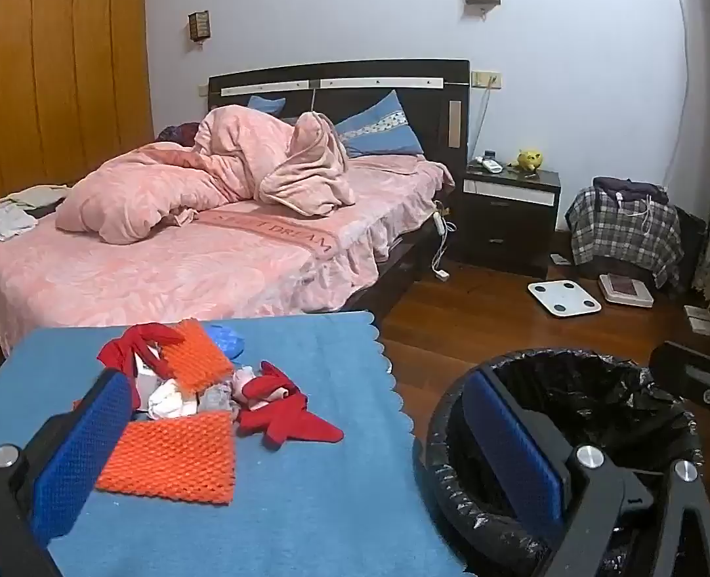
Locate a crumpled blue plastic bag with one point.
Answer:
(231,337)

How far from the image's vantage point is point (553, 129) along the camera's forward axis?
6.073 ft

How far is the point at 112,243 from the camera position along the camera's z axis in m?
1.027

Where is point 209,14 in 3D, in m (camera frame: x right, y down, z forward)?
(-1.065, -2.128, 2.460)

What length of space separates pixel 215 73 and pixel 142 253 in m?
2.372

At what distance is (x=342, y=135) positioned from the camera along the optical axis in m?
2.106

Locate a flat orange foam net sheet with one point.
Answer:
(168,455)

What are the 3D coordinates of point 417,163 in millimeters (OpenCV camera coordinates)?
(327, -621, 1959)

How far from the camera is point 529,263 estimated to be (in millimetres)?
1850

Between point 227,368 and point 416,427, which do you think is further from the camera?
point 416,427

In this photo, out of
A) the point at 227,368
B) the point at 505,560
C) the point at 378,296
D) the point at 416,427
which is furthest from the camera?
the point at 378,296

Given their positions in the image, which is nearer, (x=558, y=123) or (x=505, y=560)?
(x=505, y=560)

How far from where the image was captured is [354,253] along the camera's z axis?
1.232 meters

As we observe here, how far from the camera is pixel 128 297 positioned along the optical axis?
2.461 ft

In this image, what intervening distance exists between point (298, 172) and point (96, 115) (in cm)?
265.7

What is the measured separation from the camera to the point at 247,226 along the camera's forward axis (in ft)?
3.814

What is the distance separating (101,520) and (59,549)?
0.056 metres

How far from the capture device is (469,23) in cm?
180.1

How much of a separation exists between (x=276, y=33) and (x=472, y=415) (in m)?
2.874
